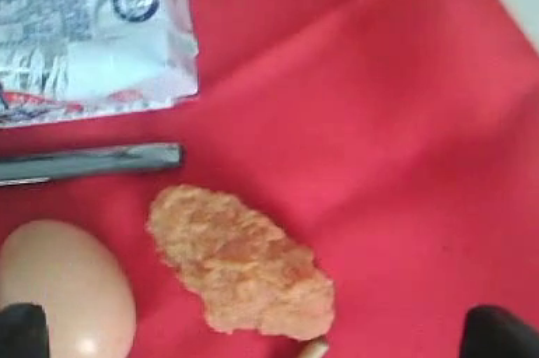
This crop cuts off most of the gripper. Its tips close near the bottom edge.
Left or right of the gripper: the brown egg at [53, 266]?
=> left
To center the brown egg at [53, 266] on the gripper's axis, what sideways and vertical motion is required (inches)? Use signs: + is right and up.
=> -2.6, -1.5
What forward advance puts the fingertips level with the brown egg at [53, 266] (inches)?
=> 4.0
